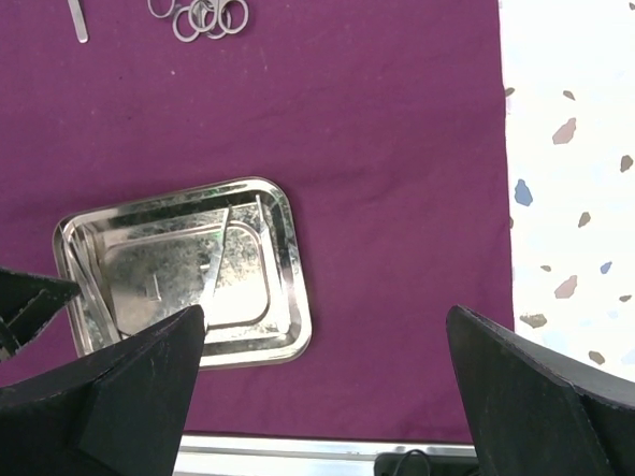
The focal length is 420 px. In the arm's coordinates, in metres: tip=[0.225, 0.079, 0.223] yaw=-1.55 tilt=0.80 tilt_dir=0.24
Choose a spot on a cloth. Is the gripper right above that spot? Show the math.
Cloth: at (364, 104)
Going straight down, the gripper lands at: (383, 261)
Error right in the image ≈ -0.016 m
Error up in the image ≈ 0.127 m
Image right, in the arm's axes = (cos(yaw), sin(yaw)) = (cos(-1.55), sin(-1.55)) = (0.021, -1.000)
Image up, in the arm's axes = (-sin(yaw), cos(yaw)) = (1.000, 0.021)
Move = error right × image right + error up × image up = -0.016 × (0.021, -1.000) + 0.127 × (1.000, 0.021) = (0.127, 0.019) m
Target = tip + move = (0.225, 0.079) + (0.127, 0.019) = (0.352, 0.098) m
Length of the move = √(0.127² + 0.019²) = 0.128 m
Lined up (within 0.02 m)? 0.128 ≥ 0.02, so no
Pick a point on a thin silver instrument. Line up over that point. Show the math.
Thin silver instrument: at (77, 24)
Going straight down, the gripper lands at: (383, 261)
Error right in the image ≈ -0.277 m
Error up in the image ≈ 0.214 m
Image right, in the arm's axes = (cos(yaw), sin(yaw)) = (cos(-1.55), sin(-1.55)) = (0.021, -1.000)
Image up, in the arm's axes = (-sin(yaw), cos(yaw)) = (1.000, 0.021)
Move = error right × image right + error up × image up = -0.277 × (0.021, -1.000) + 0.214 × (1.000, 0.021) = (0.208, 0.281) m
Target = tip + move = (0.225, 0.079) + (0.208, 0.281) = (0.433, 0.360) m
Length of the move = √(0.208² + 0.281²) = 0.350 m
Lined up before the move (within 0.02 m)? 0.350 ≥ 0.02, so no
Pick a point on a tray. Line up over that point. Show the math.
Tray: at (140, 258)
Going straight down, the gripper lands at: (383, 261)
Error right in the image ≈ -0.231 m
Error up in the image ≈ 0.000 m
Image right, in the arm's axes = (cos(yaw), sin(yaw)) = (cos(-1.55), sin(-1.55)) = (0.021, -1.000)
Image up, in the arm's axes = (-sin(yaw), cos(yaw)) = (1.000, 0.021)
Move = error right × image right + error up × image up = -0.231 × (0.021, -1.000) + 0.000 × (1.000, 0.021) = (-0.005, 0.231) m
Target = tip + move = (0.225, 0.079) + (-0.005, 0.231) = (0.220, 0.310) m
Length of the move = √((-0.005)² + 0.231²) = 0.231 m
Lined up before the move (within 0.02 m)? 0.231 ≥ 0.02, so no
